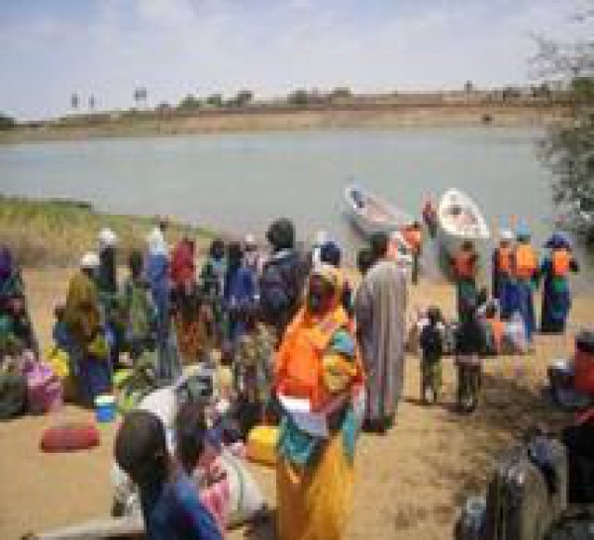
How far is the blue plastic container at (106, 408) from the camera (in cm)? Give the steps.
Opposite edges: (105, 394), (105, 423)
Physical span: about 26.4 cm
Apparent span = 423 - 394 = 29 px
Focal length: about 900 px
Distance from the camera = focal length * physical span / apparent span = 900 * 26.4 / 29 = 819.3 cm
